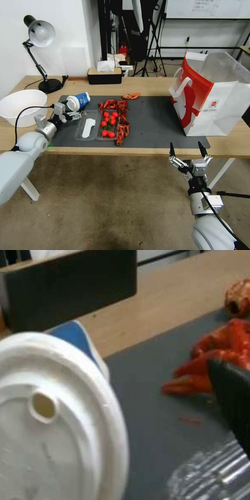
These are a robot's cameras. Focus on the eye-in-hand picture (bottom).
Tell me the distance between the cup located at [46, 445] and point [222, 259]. 587mm
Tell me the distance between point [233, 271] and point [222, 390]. 463mm
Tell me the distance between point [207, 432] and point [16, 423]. 148mm
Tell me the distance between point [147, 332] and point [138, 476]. 201mm
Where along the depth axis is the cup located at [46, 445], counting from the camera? 119mm
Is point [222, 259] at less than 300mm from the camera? No
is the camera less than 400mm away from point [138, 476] Yes
